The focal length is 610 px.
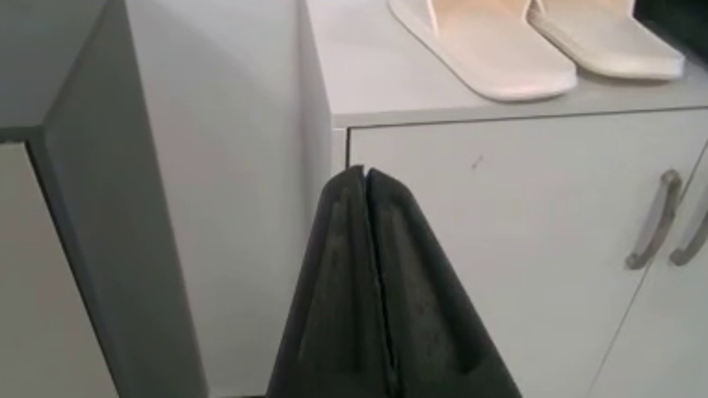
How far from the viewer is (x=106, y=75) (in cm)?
44.9

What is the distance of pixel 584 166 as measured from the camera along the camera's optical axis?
390 millimetres

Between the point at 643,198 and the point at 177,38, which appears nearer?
the point at 643,198

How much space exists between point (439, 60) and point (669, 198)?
17.7 centimetres

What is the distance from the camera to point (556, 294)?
0.466 m

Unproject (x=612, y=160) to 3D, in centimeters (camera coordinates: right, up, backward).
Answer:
(16.0, 2.3, -39.1)

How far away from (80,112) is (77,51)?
0.141 feet

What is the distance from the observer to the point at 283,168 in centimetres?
67.3

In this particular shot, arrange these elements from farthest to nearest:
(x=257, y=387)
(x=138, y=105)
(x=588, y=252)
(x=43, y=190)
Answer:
(x=257, y=387) > (x=138, y=105) > (x=588, y=252) > (x=43, y=190)

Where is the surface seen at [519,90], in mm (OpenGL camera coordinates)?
(91, 60, -346)

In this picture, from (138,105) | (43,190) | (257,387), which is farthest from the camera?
(257,387)

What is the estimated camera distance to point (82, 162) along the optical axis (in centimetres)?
38.0

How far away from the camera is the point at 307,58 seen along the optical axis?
1.627 ft

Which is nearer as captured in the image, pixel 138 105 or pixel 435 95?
pixel 435 95

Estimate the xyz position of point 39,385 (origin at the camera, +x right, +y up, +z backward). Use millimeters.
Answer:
(-239, -142, -444)

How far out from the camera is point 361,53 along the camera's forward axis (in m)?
0.401

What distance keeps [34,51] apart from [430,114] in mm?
260

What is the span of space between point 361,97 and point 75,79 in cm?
18.2

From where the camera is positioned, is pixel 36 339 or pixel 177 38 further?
pixel 177 38

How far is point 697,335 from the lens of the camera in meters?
0.527

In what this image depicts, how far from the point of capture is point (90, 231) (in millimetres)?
389

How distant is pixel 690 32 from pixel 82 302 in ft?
1.417

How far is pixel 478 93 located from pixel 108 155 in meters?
0.266
